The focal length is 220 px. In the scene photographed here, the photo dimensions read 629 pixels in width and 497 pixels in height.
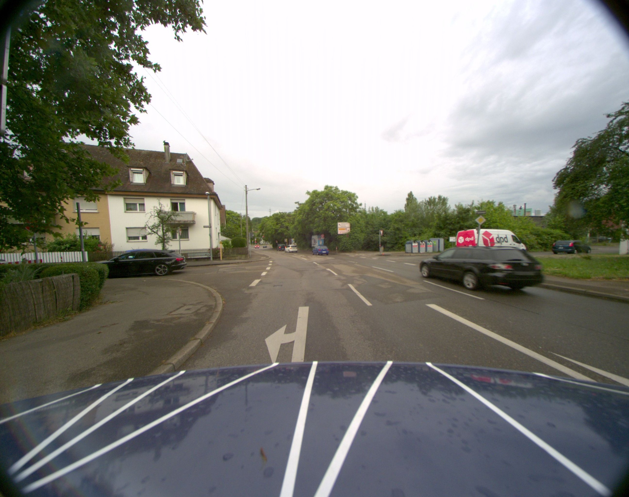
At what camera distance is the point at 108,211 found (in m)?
20.8

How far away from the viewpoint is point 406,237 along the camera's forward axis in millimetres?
36536

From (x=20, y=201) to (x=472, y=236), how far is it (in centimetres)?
2412

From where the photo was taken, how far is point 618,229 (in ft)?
30.2

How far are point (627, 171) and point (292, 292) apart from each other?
14753 millimetres

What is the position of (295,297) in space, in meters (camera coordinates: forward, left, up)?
(7.29, 0.66, -1.53)

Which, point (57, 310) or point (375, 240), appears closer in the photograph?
point (57, 310)

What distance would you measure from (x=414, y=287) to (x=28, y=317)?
9.94m

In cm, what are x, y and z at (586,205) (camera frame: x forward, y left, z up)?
(1081, -1324, 224)

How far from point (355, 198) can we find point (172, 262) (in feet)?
93.8

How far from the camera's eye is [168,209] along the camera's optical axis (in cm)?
2235

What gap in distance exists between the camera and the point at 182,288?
333 inches

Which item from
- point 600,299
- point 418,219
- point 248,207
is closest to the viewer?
point 600,299

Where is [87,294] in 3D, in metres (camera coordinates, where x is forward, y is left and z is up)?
(5.10, 5.27, -1.01)

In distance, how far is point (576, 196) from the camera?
36.3 ft

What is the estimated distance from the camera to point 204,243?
23.7 metres

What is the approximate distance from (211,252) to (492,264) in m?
19.9

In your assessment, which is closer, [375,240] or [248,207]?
[248,207]

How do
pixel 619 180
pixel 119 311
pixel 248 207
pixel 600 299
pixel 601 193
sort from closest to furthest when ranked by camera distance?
1. pixel 119 311
2. pixel 600 299
3. pixel 619 180
4. pixel 601 193
5. pixel 248 207

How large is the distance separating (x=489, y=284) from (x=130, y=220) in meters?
27.7

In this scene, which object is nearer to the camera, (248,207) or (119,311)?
(119,311)

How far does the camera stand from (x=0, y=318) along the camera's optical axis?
11.7 feet

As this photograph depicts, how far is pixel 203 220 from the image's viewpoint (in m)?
23.5
